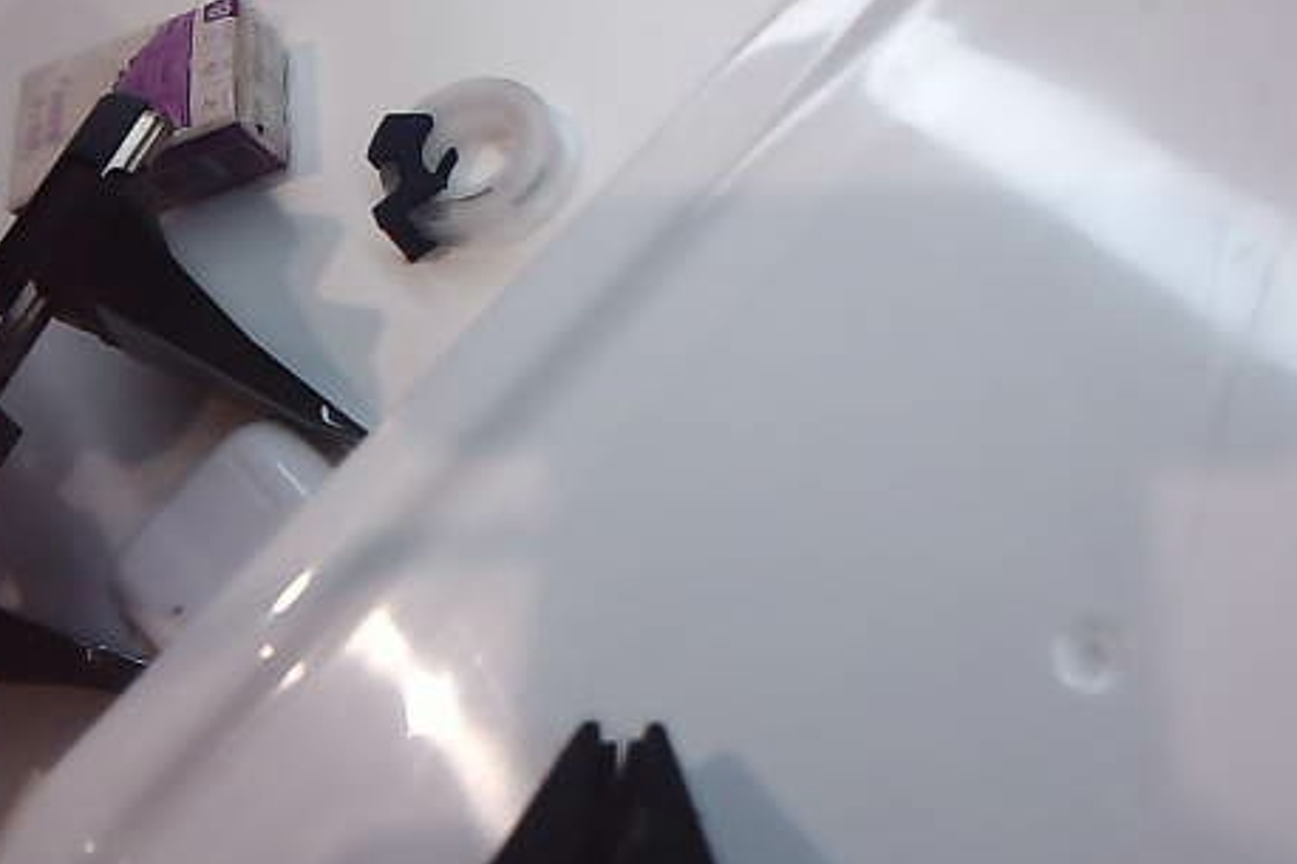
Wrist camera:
The estimated width of the case is 1.0 inches.
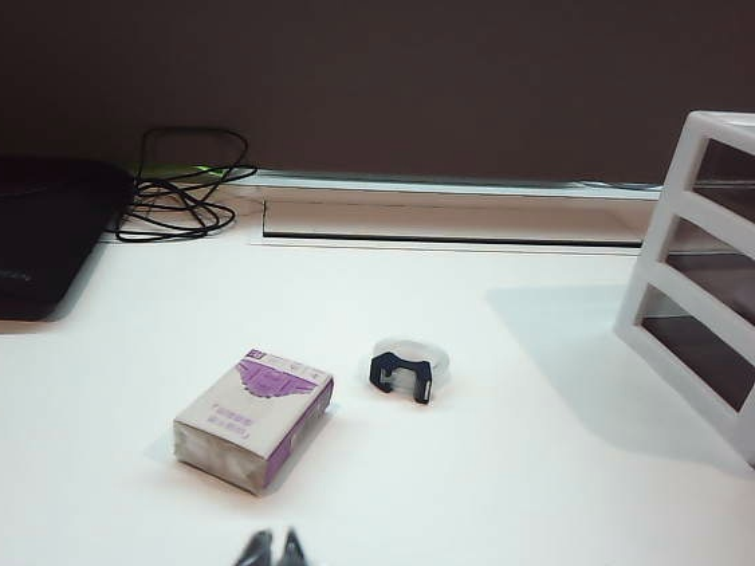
The estimated width of the purple-and-white box is 2.3 inches.
